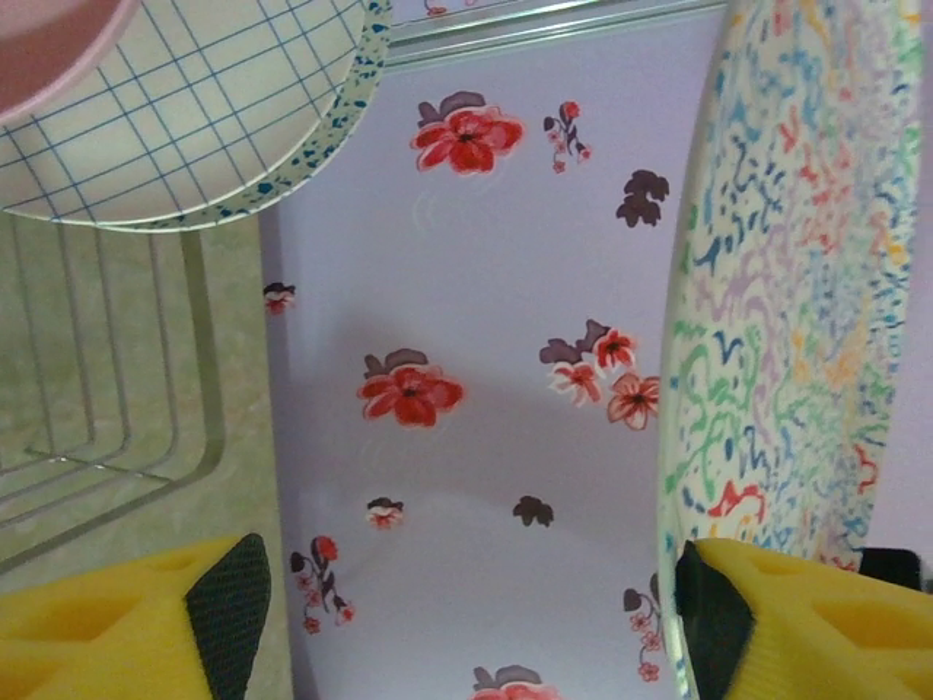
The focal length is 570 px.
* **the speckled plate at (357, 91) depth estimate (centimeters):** 29
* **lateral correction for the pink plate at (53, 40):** left
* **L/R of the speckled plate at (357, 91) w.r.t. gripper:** left
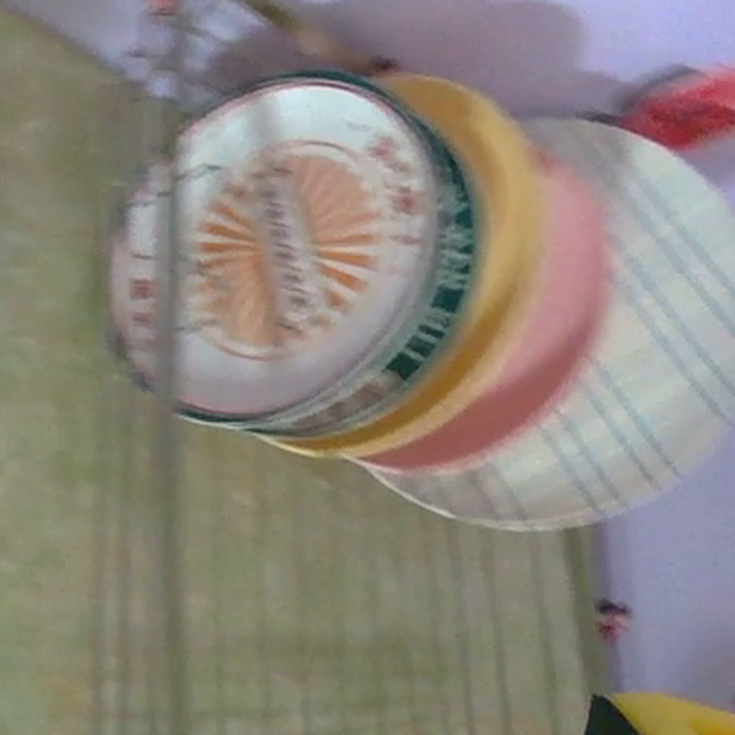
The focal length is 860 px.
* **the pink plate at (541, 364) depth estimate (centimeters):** 45
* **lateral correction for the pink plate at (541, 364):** right
